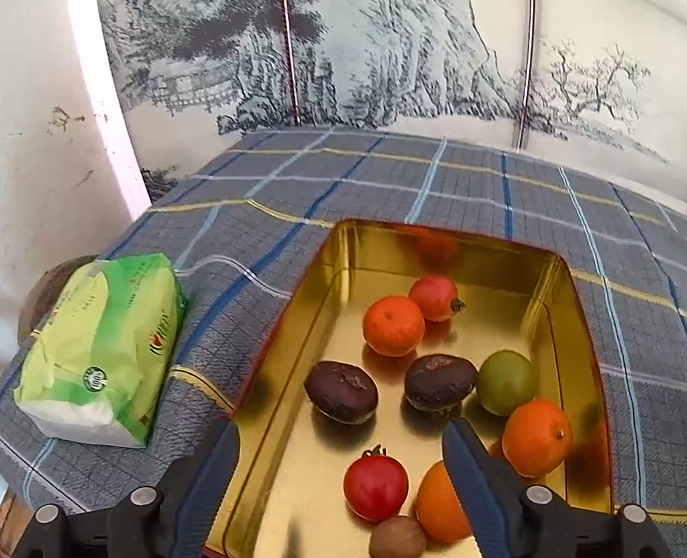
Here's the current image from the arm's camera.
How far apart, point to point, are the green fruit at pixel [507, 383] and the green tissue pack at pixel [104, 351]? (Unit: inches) About 9.2 in
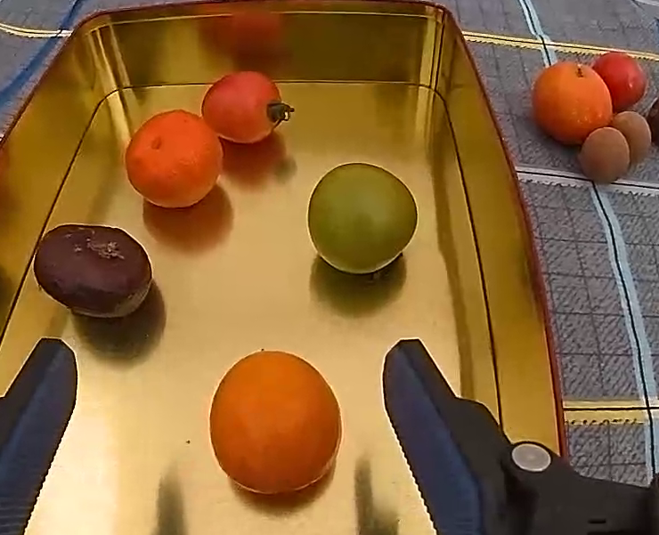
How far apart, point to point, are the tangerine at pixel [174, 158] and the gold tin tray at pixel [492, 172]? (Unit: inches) About 4.6 in
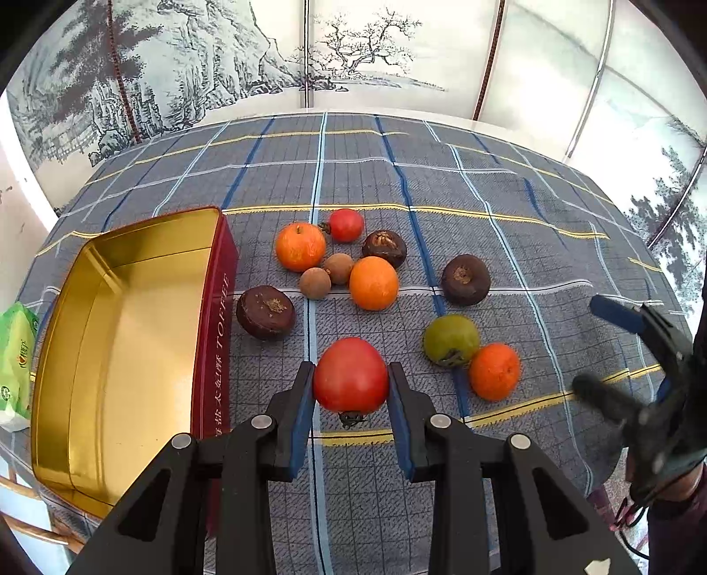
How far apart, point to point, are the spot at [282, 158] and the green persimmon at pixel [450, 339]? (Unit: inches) About 12.9 in
